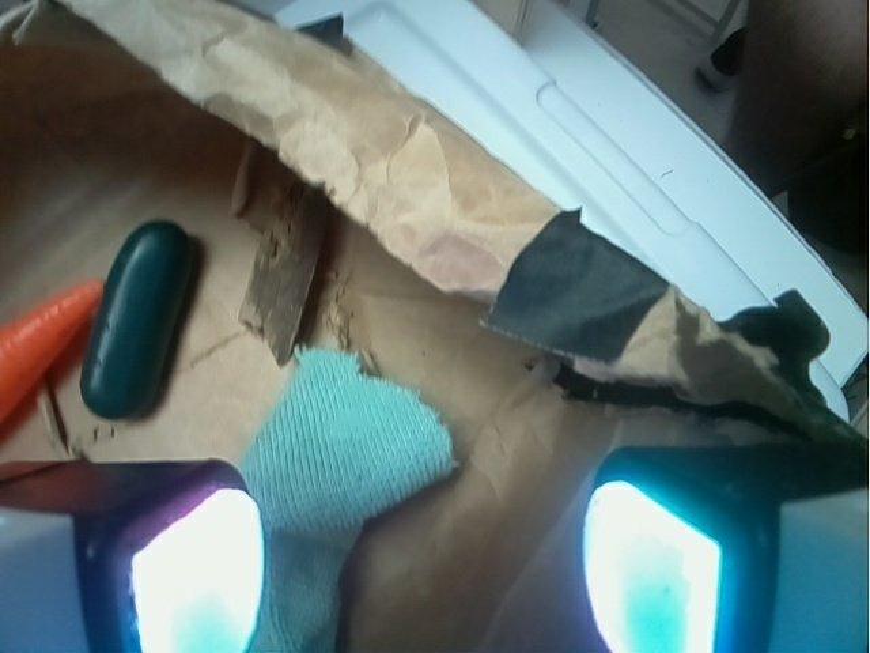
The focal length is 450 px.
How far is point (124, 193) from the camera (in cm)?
18.7
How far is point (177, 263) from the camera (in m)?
0.173
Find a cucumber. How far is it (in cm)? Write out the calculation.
Pixel: (150, 275)
Endpoints: (110, 417), (165, 222)
Size in pixels = √((165 - 110)² + (417 - 222)²) = 203 px
Physical size ≈ 7.8 cm
Depth = focal length · physical size / size in pixels = 450 · 7.8 / 203 = 17.3 cm
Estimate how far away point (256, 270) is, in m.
0.180
